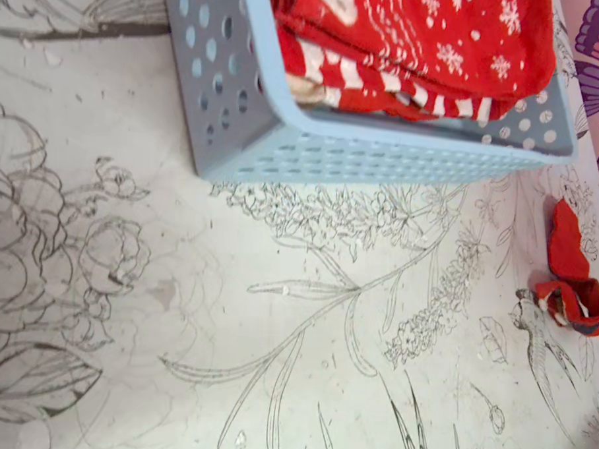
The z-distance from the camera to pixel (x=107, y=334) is 182mm.
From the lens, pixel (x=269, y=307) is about 235mm away.
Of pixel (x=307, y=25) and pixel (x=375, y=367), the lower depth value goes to pixel (x=307, y=25).
